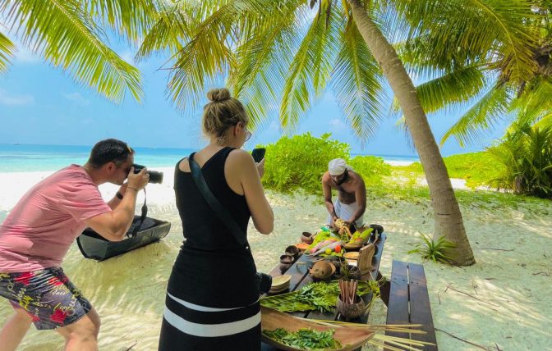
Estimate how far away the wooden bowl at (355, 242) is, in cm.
286.7
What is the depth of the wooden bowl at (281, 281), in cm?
226.2
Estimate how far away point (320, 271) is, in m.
2.387
